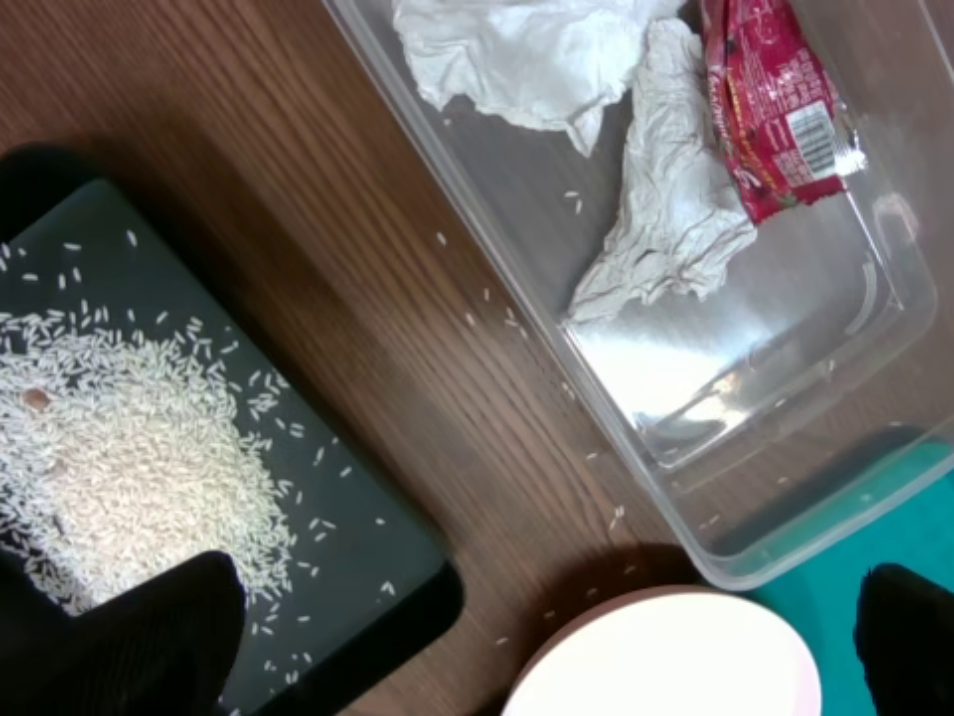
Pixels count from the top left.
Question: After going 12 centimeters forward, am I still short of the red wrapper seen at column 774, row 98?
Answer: Yes

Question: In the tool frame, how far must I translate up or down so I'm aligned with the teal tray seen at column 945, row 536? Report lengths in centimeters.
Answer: 19 centimeters down

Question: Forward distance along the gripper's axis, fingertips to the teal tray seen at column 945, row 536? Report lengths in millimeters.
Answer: About 225 millimeters

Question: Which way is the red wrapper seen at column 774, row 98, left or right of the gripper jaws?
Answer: Right

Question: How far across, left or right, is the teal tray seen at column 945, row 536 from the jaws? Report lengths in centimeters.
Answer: 23 centimeters right

